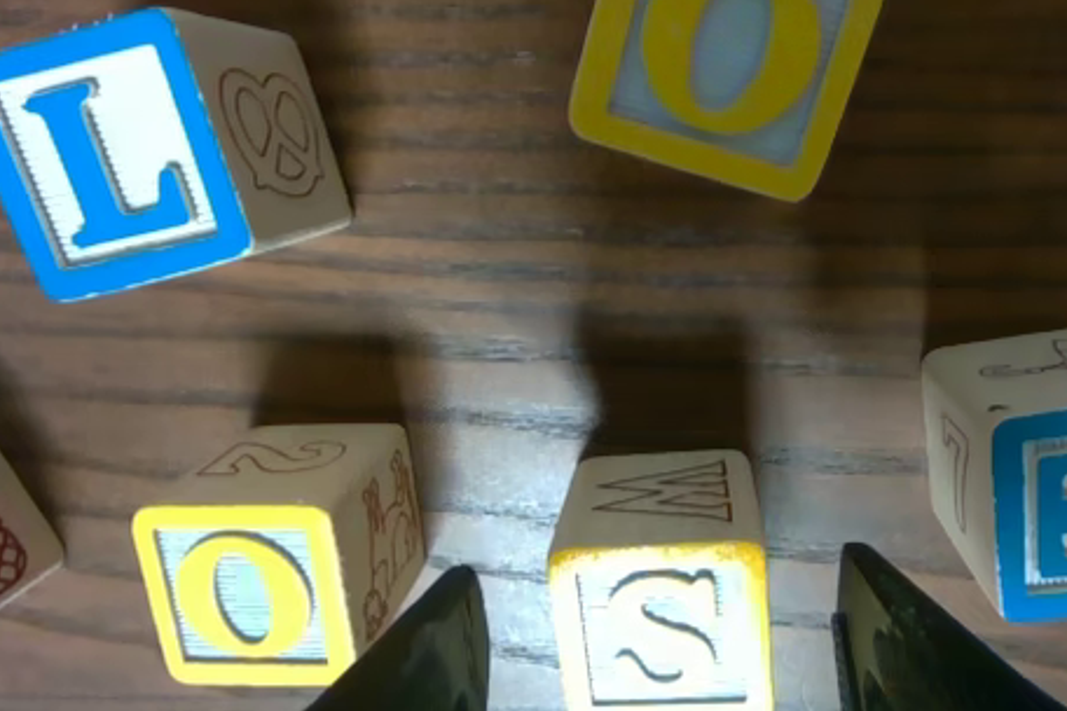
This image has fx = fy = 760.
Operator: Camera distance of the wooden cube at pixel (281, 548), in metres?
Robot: 0.105
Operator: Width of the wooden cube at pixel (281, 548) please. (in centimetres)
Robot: 4.3
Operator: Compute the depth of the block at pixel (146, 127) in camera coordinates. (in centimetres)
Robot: 9.1
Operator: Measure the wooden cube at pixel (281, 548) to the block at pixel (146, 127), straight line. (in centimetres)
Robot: 5.7
